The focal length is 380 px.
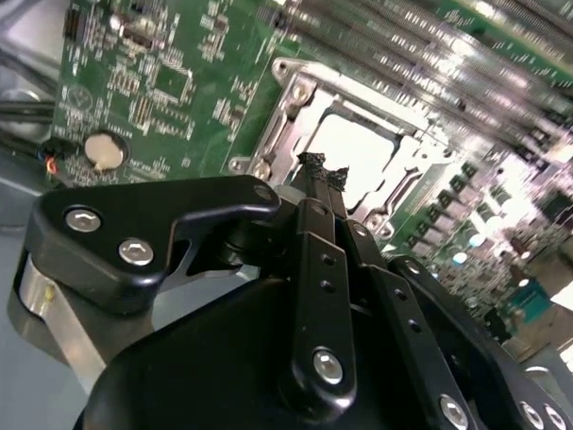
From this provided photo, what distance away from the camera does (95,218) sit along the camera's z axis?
0.074 m

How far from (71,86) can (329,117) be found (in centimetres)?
12.8

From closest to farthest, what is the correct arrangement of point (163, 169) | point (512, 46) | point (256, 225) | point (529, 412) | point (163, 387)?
point (163, 387)
point (529, 412)
point (256, 225)
point (512, 46)
point (163, 169)

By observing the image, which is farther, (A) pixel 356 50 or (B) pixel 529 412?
(A) pixel 356 50

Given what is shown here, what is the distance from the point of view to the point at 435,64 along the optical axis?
16.6 centimetres

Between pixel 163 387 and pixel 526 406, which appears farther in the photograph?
pixel 526 406

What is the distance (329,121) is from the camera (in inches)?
7.00

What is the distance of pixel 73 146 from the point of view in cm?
19.8

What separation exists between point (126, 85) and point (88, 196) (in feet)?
0.407

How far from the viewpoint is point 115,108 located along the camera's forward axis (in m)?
0.188

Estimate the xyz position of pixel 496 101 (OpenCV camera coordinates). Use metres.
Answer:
(0.099, -0.054, 0.175)

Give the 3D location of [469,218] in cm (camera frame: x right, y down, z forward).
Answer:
(10.5, 0.2, 21.3)

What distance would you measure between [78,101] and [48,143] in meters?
0.026

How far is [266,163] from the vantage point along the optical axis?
0.636 feet

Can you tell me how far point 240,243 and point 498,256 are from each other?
0.185 metres

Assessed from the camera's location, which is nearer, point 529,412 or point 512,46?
point 529,412

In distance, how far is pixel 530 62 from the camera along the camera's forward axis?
16.5 centimetres

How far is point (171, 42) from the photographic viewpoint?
6.68 inches

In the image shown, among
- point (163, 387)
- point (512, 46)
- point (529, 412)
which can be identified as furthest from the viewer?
point (512, 46)

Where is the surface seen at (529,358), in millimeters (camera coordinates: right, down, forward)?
(150, 89, 230)

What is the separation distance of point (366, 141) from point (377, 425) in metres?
0.140

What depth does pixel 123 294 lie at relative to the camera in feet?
0.223
